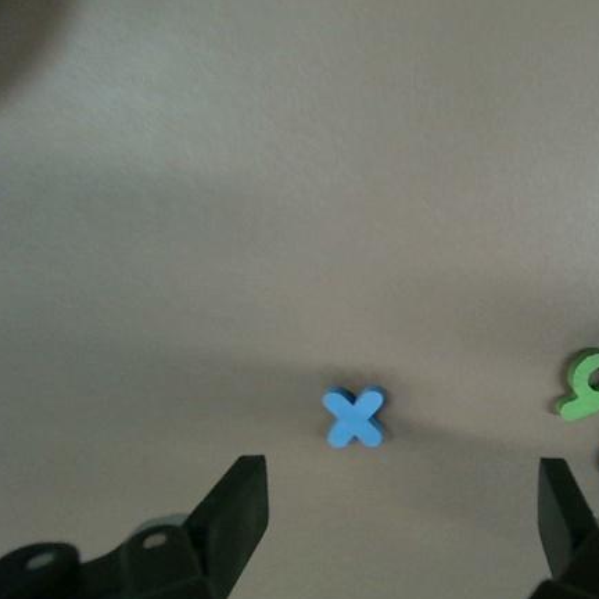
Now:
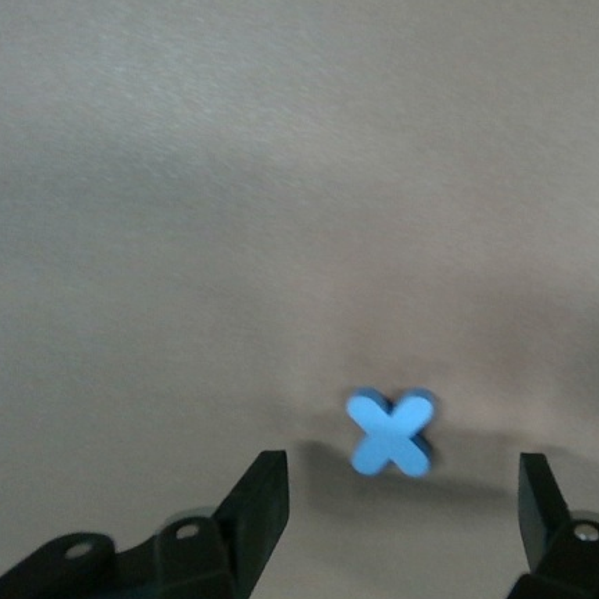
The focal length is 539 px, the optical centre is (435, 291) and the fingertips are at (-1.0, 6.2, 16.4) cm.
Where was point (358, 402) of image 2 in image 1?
[330, 396]
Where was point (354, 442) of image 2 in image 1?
[328, 425]
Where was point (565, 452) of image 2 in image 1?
[477, 426]
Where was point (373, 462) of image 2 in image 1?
[342, 438]
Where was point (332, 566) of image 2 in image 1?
[313, 514]
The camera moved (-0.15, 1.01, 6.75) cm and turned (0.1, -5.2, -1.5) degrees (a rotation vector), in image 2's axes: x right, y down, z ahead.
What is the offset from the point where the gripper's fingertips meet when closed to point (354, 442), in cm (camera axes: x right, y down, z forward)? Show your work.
Same point in image 1: (328, 425)
Lens distortion: small
Without the rotation = (328, 425) rotated by (-0.1, 5.2, 1.5) degrees = (375, 422)
Parallax in x = 375 - 354 = 21 px
Pixels from centre = 375 - 435 = -60 px
Depth = (focal length × move right - pixels from centre × move ahead) / parallax = (539 × (-0.15) - (-60) × 6.75) / 21 = (-80.85 - (-405)) / 21 = 324.15 / 21 = 15.4 cm
Right of the camera = (x - centre x) × depth / focal length = (354 - 435) × 15.4 / 539 = -2.3 cm
Down from the camera = (y - centre y) × depth / focal length = (442 - 291) × 15.4 / 539 = 4.3 cm
Offset = (right, down, depth) - fingertips = (-2.3, 4.3, 15.4) - (-1.0, 6.2, 16.4) = (-1.3, -1.9, -1.0) cm
Would closing now pinch that exact spot? no
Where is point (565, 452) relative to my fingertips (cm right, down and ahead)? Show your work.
Same point in image 1: (477, 426)
Lens distortion: small
Without the rotation = (477, 426) rotated by (-0.1, 5.2, 1.5) degrees = (523, 430)
Parallax in x = 523 - 565 = -42 px
Pixels from centre = 523 - 435 = 88 px
Depth = (focal length × move right - pixels from centre × move ahead) / parallax = (539 × (-0.15) - 88 × 6.75) / (-42) = (-80.85 - 594) / (-42) = -674.85 / (-42) = 16.1 cm
Right of the camera = (x - centre x) × depth / focal length = (565 - 435) × 16.1 / 539 = 3.9 cm
Down from the camera = (y - centre y) × depth / focal length = (452 - 291) × 16.1 / 539 = 4.8 cm
Offset = (right, down, depth) - fingertips = (3.9, 4.8, 16.1) - (-1.0, 6.2, 16.4) = (4.9, -1.4, -0.3) cm
Would closing now pinch that exact spot? maybe
